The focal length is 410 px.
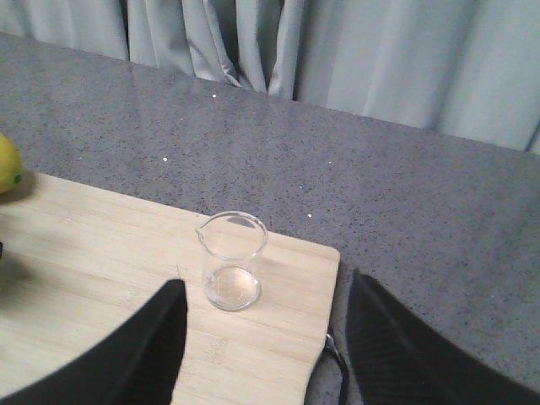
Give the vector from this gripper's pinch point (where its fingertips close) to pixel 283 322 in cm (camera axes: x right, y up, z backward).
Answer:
(0.7, -6.4, -19.0)

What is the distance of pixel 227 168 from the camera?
486mm

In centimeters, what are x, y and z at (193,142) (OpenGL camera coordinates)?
(-10.0, 6.5, -52.3)

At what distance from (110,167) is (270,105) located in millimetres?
262

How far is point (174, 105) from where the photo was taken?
595mm

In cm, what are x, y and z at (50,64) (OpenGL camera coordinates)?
(-35.0, 20.2, -65.5)

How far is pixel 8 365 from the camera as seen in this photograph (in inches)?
10.38

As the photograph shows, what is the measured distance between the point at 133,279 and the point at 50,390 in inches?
10.79

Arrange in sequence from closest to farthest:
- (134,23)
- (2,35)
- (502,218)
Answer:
(502,218) → (134,23) → (2,35)

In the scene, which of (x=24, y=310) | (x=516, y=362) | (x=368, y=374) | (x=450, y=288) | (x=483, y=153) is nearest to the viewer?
(x=368, y=374)

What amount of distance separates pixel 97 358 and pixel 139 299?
25.1 centimetres

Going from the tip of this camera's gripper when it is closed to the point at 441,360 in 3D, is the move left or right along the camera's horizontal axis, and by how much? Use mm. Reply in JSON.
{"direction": "right", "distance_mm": 29}

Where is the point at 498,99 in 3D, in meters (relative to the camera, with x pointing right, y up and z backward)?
(0.306, 0.127, -0.567)

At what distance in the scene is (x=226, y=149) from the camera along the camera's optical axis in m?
0.518

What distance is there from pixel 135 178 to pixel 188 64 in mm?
298

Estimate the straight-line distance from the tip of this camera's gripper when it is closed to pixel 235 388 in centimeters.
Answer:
17.7

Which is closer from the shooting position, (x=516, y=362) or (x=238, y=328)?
(x=238, y=328)

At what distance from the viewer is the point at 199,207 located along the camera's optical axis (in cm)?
42.6

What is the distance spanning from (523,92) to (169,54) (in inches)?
20.32

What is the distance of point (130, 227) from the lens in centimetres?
36.8

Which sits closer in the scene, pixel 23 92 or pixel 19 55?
pixel 23 92

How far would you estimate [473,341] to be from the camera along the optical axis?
13.12 inches

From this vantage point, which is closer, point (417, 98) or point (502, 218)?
point (502, 218)

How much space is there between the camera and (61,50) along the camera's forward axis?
70.3 cm

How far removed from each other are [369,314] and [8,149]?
0.376m

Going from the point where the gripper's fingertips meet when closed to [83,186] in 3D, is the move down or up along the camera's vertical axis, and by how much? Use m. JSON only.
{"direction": "up", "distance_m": 0.039}

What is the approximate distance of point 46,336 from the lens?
0.925 feet
